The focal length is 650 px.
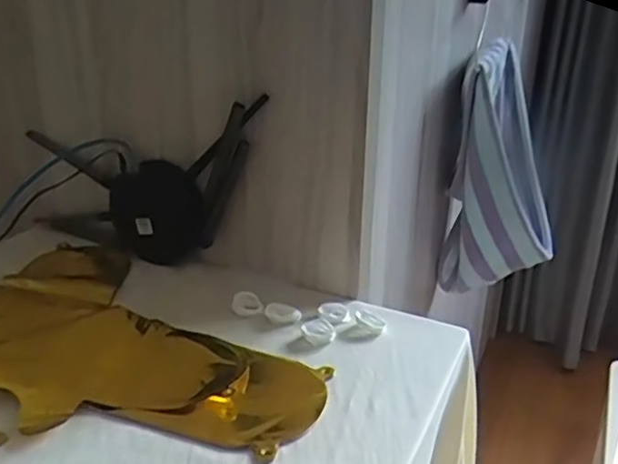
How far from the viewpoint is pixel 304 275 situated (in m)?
0.71

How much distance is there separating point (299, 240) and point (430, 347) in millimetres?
184

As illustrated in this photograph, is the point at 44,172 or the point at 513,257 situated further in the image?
the point at 513,257

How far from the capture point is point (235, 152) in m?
0.68

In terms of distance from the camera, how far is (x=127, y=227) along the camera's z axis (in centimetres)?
76.0

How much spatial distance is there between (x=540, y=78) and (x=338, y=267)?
1.05 metres

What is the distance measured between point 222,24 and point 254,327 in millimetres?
296

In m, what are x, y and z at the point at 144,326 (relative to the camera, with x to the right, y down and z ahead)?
(-0.155, 0.089, 0.632)

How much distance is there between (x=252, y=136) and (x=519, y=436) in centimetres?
130.9

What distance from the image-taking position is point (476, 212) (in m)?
0.93

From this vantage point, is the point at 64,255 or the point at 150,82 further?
the point at 64,255

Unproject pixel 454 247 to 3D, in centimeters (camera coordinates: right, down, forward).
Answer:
(22.2, 2.3, 98.7)

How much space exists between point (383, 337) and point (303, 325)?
0.259 feet

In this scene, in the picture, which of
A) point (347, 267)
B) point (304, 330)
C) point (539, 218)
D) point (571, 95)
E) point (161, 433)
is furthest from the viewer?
point (571, 95)

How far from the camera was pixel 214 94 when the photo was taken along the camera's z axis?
676mm

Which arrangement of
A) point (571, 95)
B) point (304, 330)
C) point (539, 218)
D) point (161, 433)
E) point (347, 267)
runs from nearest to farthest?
point (161, 433)
point (304, 330)
point (347, 267)
point (539, 218)
point (571, 95)

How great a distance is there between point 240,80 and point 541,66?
107.7 cm

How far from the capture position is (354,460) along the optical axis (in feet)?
1.57

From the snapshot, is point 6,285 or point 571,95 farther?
point 571,95

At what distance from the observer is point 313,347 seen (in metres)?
0.61

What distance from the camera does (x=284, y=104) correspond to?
0.65 meters

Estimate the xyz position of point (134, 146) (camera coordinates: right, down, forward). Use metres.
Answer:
(-0.195, -0.097, 0.751)

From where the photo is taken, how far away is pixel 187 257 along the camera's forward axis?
2.469 feet
